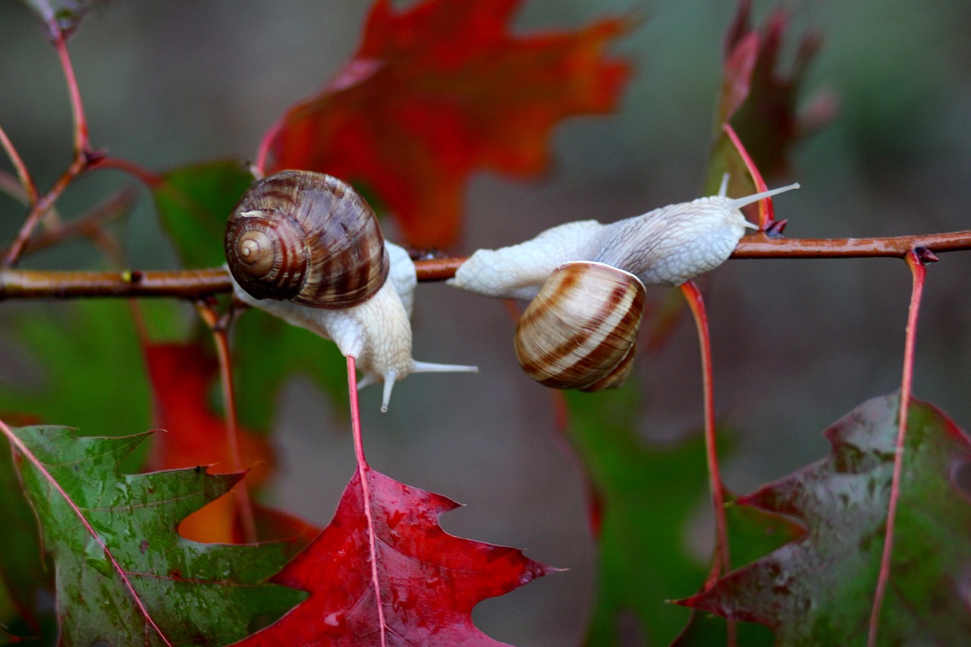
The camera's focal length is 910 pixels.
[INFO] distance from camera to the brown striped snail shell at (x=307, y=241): 7.7 inches
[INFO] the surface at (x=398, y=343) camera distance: 8.7 inches
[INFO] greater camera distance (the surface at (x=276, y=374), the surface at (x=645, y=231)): the surface at (x=276, y=374)
